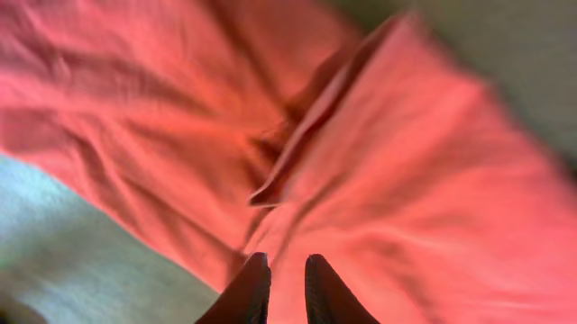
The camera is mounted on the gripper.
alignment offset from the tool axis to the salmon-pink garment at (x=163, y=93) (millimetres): left 85 and up 30
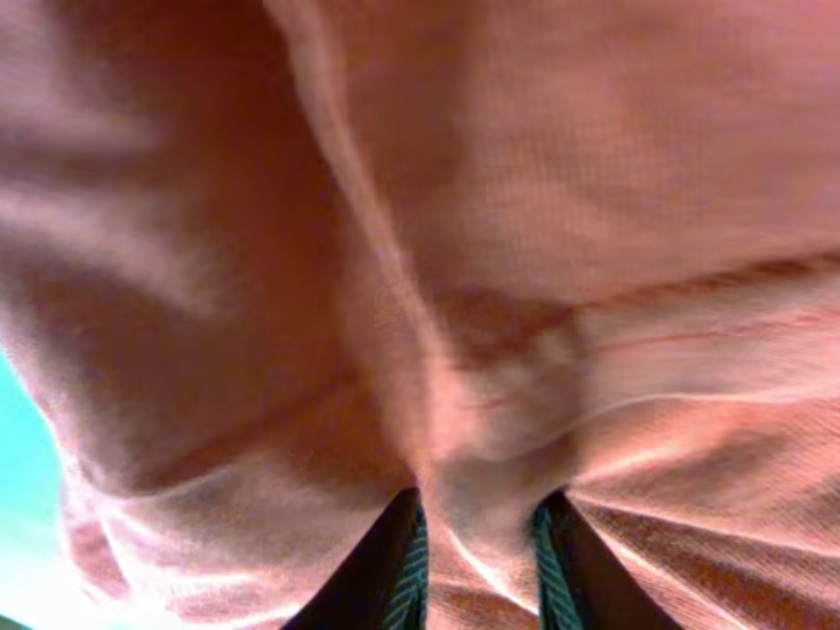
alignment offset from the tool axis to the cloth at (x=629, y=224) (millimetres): right 20 and up 49
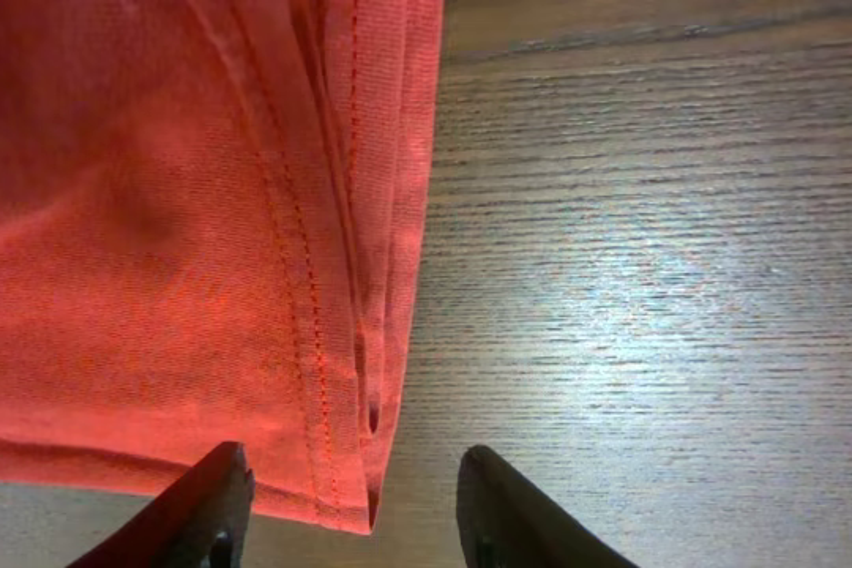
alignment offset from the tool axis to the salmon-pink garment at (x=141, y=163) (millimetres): left 43 and up 50
